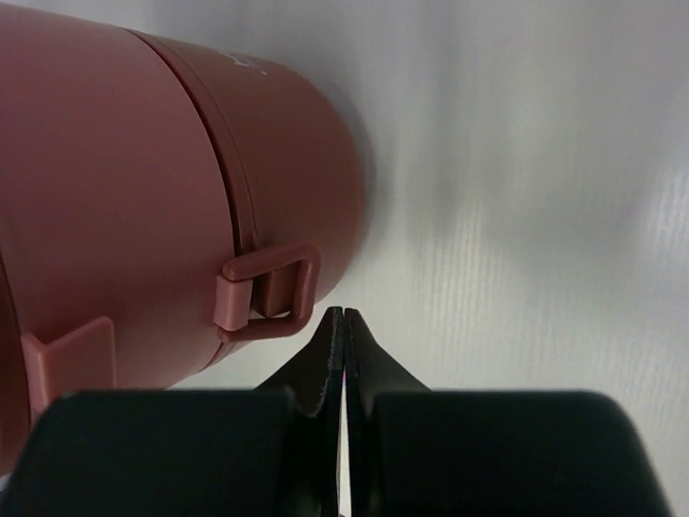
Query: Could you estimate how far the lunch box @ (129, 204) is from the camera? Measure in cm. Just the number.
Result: 10.8
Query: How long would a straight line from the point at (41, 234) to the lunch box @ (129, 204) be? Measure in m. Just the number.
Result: 0.021
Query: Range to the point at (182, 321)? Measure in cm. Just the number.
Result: 12.6
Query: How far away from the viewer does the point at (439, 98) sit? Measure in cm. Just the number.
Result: 18.7
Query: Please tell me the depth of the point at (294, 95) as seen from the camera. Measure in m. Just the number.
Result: 0.177
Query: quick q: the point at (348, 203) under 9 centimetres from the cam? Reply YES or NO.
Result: NO.
